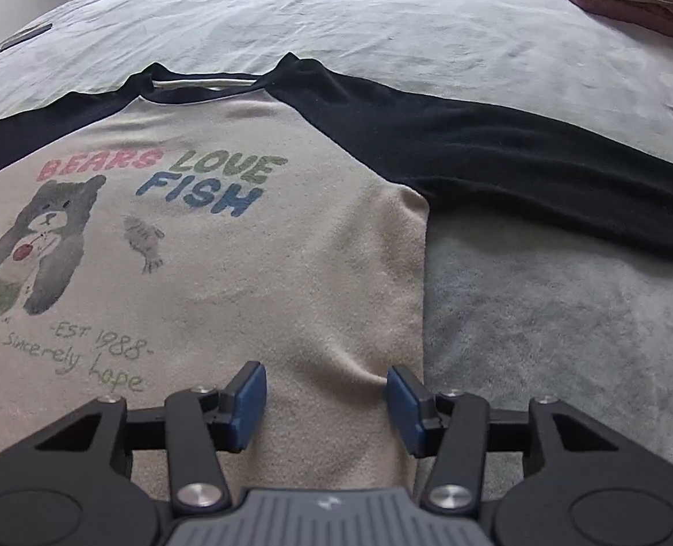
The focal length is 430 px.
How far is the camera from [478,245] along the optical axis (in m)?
0.213

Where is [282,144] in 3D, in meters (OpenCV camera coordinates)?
(-0.036, -0.087, 0.279)

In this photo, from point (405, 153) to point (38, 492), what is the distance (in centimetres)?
25.9

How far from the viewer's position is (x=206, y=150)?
11.10 inches

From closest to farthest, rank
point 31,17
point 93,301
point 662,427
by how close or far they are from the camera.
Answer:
point 662,427 < point 93,301 < point 31,17

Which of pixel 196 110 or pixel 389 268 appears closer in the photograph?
pixel 389 268

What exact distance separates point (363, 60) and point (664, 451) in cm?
40.1

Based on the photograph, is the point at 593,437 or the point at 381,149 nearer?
the point at 593,437

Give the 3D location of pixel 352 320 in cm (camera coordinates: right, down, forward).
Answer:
(0.7, 2.1, 18.6)

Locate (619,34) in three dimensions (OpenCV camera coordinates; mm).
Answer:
(468, -389, 509)

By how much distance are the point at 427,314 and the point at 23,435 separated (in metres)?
0.196

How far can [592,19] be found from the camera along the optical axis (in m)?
0.558

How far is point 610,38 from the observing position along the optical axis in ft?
1.581

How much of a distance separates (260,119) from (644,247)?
0.277m

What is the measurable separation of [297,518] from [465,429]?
42 mm

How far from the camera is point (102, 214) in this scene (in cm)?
24.2

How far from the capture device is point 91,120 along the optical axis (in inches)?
13.30

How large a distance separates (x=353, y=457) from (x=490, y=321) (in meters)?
0.086

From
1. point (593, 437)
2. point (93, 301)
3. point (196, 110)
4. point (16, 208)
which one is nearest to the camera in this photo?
point (593, 437)

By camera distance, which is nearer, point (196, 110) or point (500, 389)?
point (500, 389)

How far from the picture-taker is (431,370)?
6.77 inches

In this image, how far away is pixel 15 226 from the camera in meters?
0.245

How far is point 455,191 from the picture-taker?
0.230 meters
